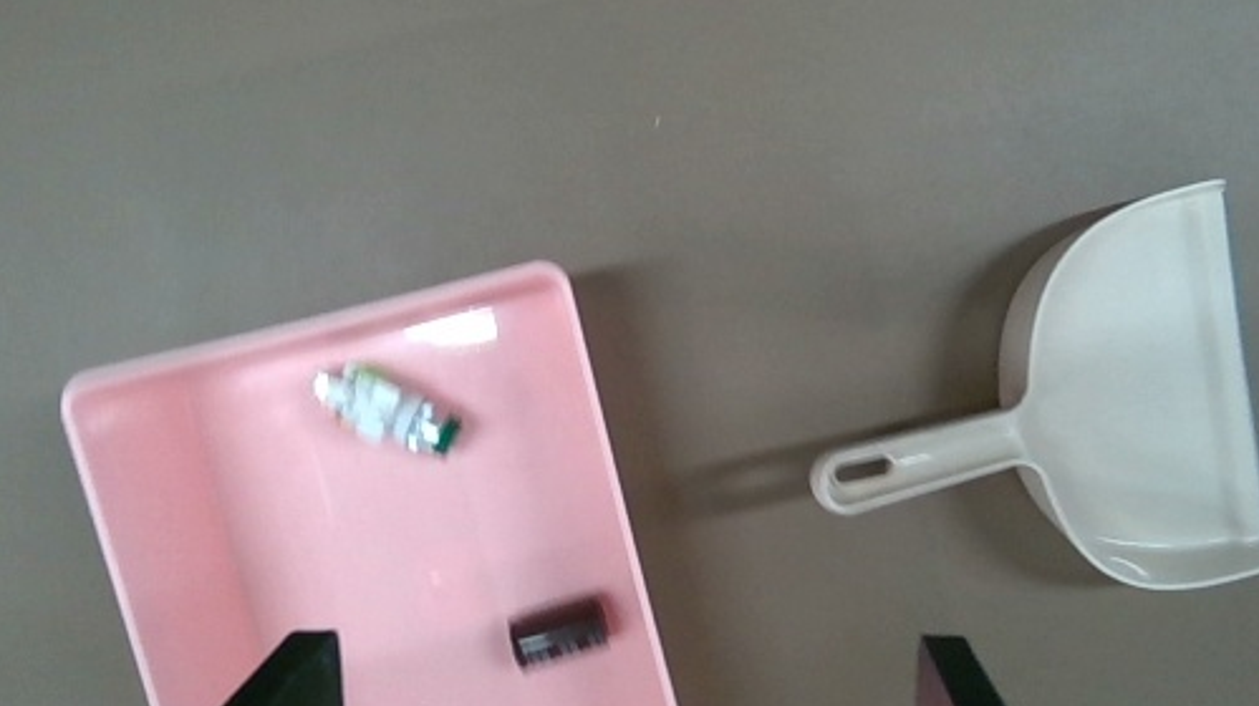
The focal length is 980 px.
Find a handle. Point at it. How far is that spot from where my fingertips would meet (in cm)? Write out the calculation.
Where the fingertips would meet: pixel (630, 692), depth ≈ 16.4 cm
Handle: pixel (861, 477), depth ≈ 54.2 cm
Forward = object depth - fingertip depth = 54.2 - 16.4 = 37.8 cm
Right of the fingertips ≈ 10.4 cm
Down from the fingertips ≈ 2.3 cm
Distance = sqrt(forward^2 + right^2 + down^2) = sqrt(37.8^2 + 10.4^2 + 2.3^2) = 39.3 cm
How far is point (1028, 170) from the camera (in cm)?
57.7
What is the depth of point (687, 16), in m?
0.56
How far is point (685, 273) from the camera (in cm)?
56.5
